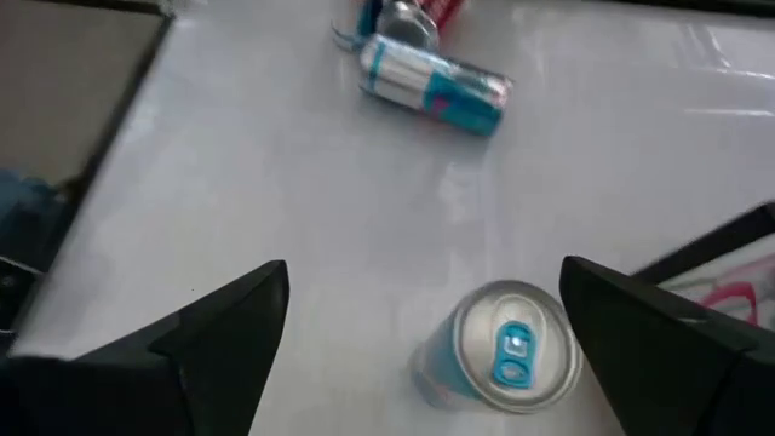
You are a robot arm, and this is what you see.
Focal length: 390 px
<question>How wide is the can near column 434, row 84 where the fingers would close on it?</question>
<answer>4.7 centimeters</answer>
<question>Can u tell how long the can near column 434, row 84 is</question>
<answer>12.9 centimeters</answer>
